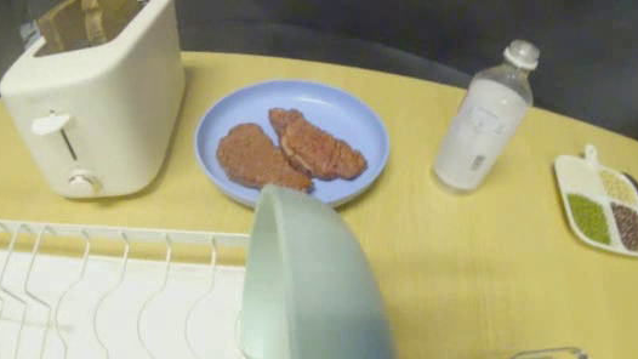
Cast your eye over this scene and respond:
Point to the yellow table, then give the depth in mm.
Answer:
(506,272), 360 mm

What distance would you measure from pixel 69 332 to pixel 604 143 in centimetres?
80.8

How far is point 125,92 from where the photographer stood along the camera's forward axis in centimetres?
30.9

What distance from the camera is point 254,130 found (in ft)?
1.482

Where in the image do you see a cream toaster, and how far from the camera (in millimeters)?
(100, 104), 294 millimeters

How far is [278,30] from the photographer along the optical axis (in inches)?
27.67

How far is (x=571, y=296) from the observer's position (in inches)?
13.48

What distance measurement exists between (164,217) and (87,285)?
0.353 feet

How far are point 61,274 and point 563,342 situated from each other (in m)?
0.494

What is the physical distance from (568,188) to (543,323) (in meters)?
0.214

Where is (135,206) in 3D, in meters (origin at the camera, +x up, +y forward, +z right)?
(-0.025, 0.378, -0.189)

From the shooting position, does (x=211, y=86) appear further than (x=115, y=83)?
Yes

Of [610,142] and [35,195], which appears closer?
[35,195]

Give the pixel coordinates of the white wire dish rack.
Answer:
(45, 357)

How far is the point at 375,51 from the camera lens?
693 millimetres

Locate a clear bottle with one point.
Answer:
(484, 120)

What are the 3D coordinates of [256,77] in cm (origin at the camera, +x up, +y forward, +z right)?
(17.3, 56.1, -9.3)

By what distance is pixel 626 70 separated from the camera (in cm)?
53.1

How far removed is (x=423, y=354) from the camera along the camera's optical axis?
29.2cm

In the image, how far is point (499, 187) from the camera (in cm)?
44.7

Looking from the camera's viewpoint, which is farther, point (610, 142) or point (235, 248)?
point (610, 142)

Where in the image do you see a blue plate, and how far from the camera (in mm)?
(297, 96), 504 mm
